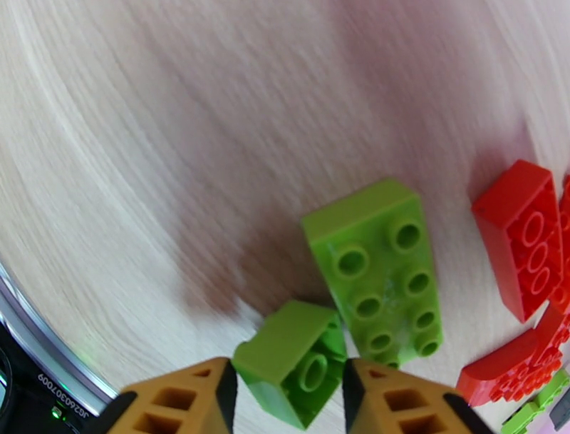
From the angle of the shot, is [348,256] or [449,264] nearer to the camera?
[348,256]

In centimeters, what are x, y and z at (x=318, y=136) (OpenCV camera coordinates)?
(0.9, -2.5, 8.3)

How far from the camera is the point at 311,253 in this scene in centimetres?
9.7

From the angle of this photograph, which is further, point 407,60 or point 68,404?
point 68,404

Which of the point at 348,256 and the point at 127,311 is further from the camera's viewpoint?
the point at 127,311

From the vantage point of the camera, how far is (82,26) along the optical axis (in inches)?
2.39

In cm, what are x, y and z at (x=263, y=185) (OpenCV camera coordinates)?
(-0.7, -1.1, 8.7)

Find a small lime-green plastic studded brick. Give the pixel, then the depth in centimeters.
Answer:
(292,360), 7.9 centimeters

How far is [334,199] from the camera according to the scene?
0.298 feet

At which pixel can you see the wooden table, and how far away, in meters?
(142, 128), 0.077 meters

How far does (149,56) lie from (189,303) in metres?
0.08

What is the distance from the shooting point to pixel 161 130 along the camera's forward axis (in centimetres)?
7.8

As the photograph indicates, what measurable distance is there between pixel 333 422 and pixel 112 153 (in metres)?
0.17

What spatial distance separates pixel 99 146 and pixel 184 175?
0.03m

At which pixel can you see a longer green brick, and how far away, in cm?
(377, 268), 7.8 cm

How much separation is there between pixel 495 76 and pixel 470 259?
0.07 m

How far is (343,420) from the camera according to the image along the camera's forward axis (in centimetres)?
14.0

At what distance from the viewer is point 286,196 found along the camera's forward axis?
0.09 metres

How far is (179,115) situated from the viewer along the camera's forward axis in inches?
3.04

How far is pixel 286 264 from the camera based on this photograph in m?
0.10
